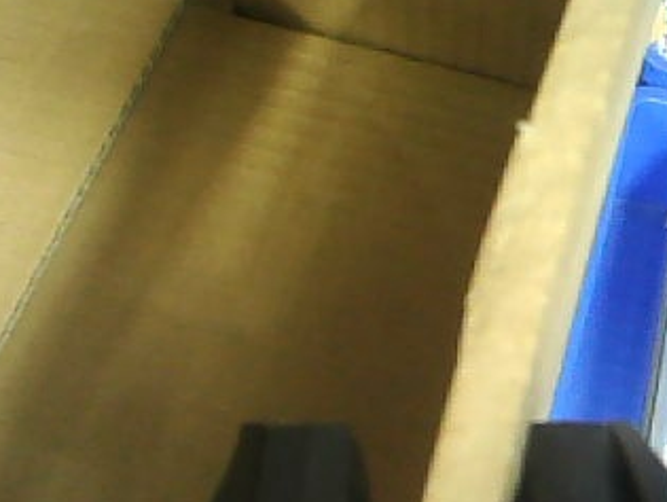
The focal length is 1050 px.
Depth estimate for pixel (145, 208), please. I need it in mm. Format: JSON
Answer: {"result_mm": 320}
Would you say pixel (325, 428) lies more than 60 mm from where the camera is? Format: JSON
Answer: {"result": true}
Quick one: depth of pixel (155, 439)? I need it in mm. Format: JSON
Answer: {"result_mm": 288}
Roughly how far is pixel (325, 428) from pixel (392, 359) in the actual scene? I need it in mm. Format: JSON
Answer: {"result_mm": 188}
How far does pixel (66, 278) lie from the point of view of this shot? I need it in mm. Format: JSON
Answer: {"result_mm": 312}
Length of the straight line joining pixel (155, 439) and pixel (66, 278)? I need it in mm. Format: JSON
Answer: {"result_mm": 58}
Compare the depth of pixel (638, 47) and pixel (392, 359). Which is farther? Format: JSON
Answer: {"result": "pixel (392, 359)"}
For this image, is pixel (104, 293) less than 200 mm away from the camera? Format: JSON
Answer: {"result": false}
